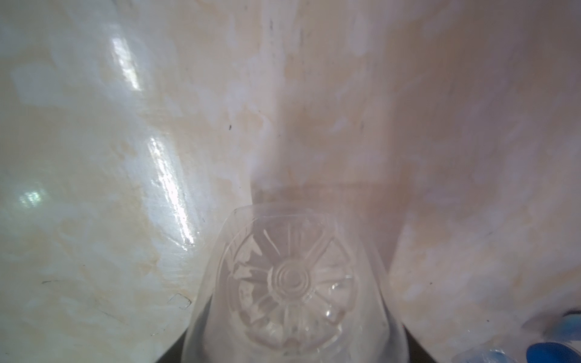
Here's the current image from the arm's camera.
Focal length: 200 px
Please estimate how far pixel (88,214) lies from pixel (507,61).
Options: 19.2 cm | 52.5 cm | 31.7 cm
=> 19.2 cm
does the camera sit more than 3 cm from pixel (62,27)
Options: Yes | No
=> Yes
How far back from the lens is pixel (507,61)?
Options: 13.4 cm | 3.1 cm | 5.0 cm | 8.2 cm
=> 8.2 cm
